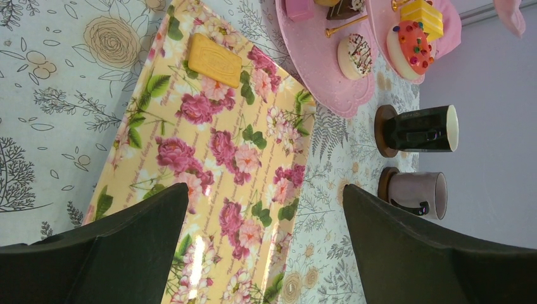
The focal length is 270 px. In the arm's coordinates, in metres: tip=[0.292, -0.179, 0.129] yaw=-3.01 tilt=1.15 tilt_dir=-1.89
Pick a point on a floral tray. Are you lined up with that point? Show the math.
Floral tray: pixel (213, 136)
Spot straight below the gripper: (169, 185)
Gap right in the image: about 0.040 m
Gap up in the image: about 0.046 m
Image right, in the arm's axes = (cos(yaw), sin(yaw)) = (cos(-3.01), sin(-3.01)) = (-0.991, -0.131)
Image up, in the arm's axes = (-sin(yaw), cos(yaw)) = (0.131, -0.991)
Move = gap right * image right + gap up * image up = 0.040 * (-0.991, -0.131) + 0.046 * (0.131, -0.991) = (-0.034, -0.051) m
Goal = tip + move = (0.292, -0.179) + (-0.034, -0.051) = (0.258, -0.230) m
Distance to move = sqrt((-0.034)^2 + (-0.051)^2) = 0.061 m
Lined up (within 0.02 m)? 0.061 >= 0.02, so no
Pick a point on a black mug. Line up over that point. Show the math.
Black mug: pixel (422, 130)
Spot straight below the gripper: (169, 185)
Gap right in the image: about 0.411 m
Gap up in the image: about 0.092 m
Image right, in the arm's axes = (cos(yaw), sin(yaw)) = (cos(-3.01), sin(-3.01)) = (-0.991, -0.131)
Image up, in the arm's axes = (-sin(yaw), cos(yaw)) = (0.131, -0.991)
Move = gap right * image right + gap up * image up = 0.411 * (-0.991, -0.131) + 0.092 * (0.131, -0.991) = (-0.395, -0.145) m
Goal = tip + move = (0.292, -0.179) + (-0.395, -0.145) = (-0.103, -0.324) m
Distance to move = sqrt((-0.395)^2 + (-0.145)^2) = 0.421 m
Lined up before the move (within 0.02 m)? 0.421 >= 0.02, so no
